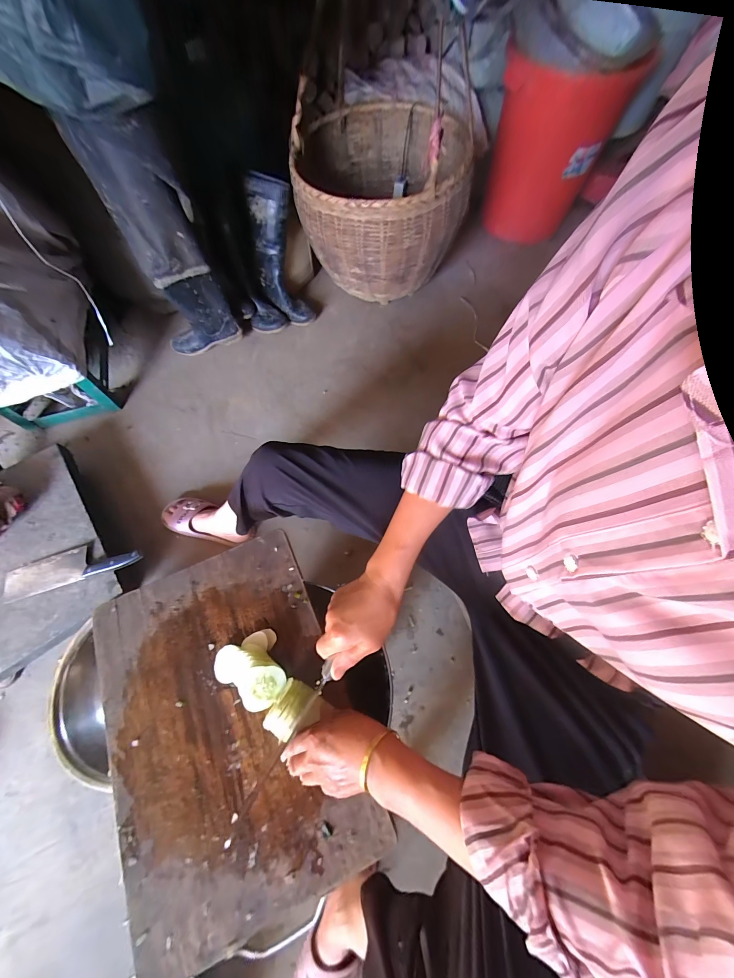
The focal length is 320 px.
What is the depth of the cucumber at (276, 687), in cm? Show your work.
Edge pixels: (232, 645), (311, 724)
Actual span ≈ 15.3 cm
Span in pixels = √((311 - 232)² + (724 - 645)²) = 112 px
Depth = focal length × actual span / span in pixels = 320 × 15.3 / 112 = 43.7 cm
